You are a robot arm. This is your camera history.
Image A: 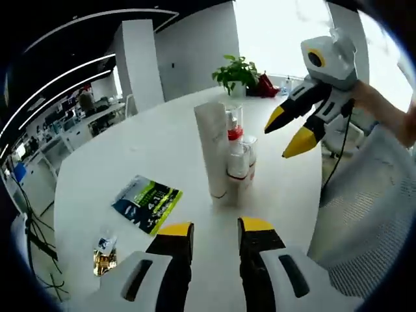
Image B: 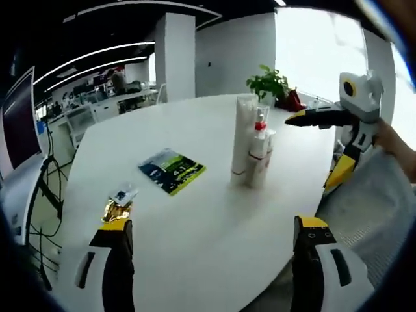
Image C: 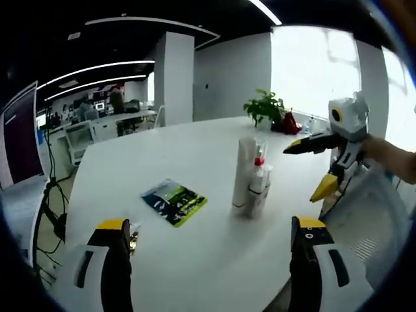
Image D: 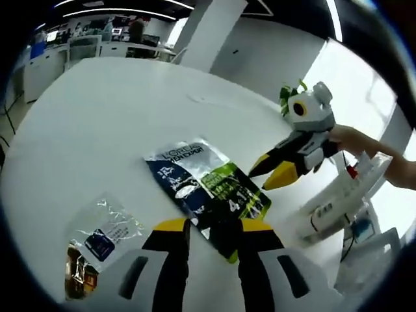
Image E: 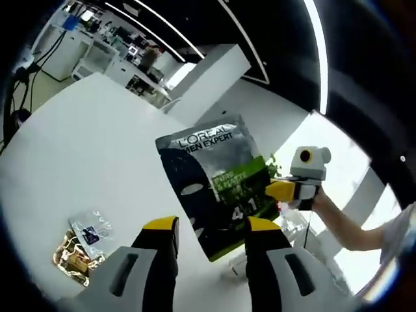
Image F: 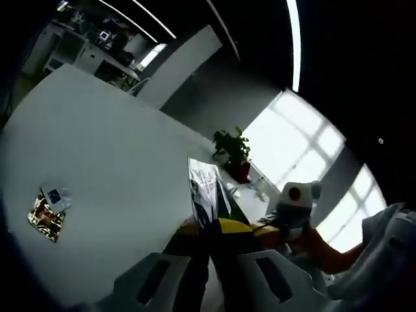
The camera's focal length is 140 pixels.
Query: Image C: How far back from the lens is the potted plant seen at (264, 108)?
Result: 99.9 cm
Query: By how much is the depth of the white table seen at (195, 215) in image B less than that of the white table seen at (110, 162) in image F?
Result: 5.0 cm
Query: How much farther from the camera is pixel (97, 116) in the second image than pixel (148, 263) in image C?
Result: 136.7 cm
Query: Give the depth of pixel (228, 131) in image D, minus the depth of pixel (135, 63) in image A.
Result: -166.3 cm
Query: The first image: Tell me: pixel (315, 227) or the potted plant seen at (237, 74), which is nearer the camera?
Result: pixel (315, 227)
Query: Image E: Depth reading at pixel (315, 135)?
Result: 213.2 cm
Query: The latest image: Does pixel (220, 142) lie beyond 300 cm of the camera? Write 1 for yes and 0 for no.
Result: 0
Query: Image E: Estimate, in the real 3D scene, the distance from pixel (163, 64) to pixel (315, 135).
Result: 612.0 cm
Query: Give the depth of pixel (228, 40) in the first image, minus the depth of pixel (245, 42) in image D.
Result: -44.0 cm
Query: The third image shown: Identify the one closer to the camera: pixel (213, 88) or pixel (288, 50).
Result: pixel (288, 50)
